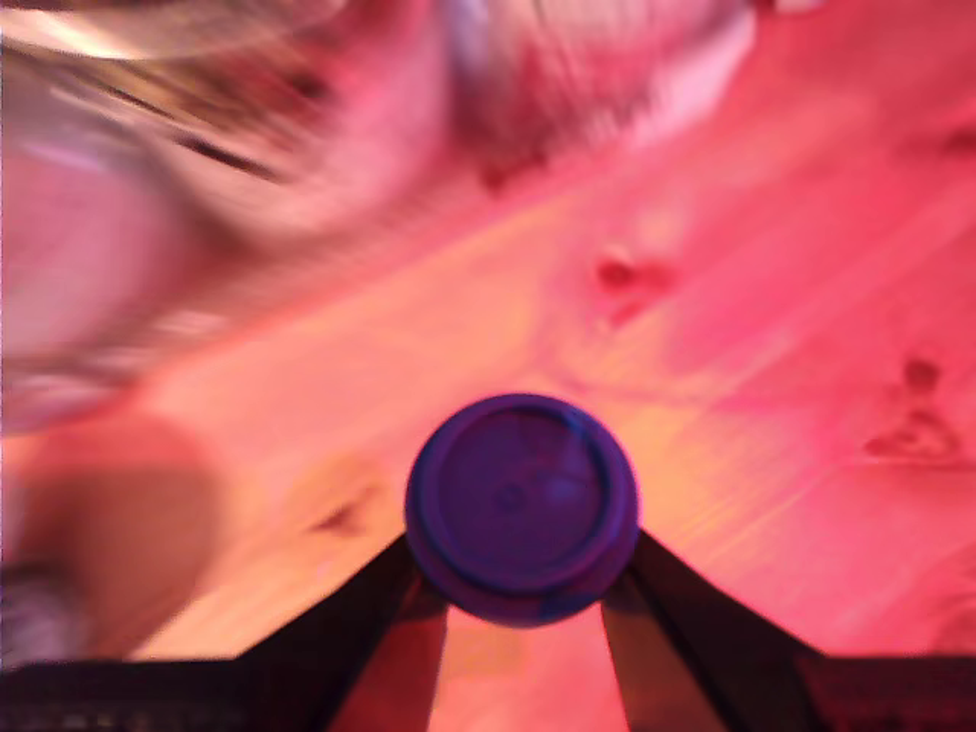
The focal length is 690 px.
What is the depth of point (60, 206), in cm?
16.8
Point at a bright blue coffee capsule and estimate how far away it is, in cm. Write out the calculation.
Position in the image: (523, 526)
Opposite edges: (406, 510), (638, 510)
Size in pixels = 638 - 406 = 232 px
True size ~ 3.2 cm
Depth = focal length * true size / size in pixels = 690 * 3.2 / 232 = 9.5 cm
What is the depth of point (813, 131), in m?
0.295
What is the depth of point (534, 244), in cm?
28.2
